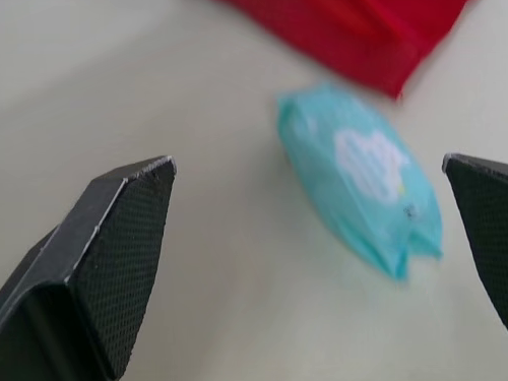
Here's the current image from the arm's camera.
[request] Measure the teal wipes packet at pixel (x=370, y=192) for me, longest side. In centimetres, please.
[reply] 9.1 cm
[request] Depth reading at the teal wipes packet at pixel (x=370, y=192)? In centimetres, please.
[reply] 16.9 cm
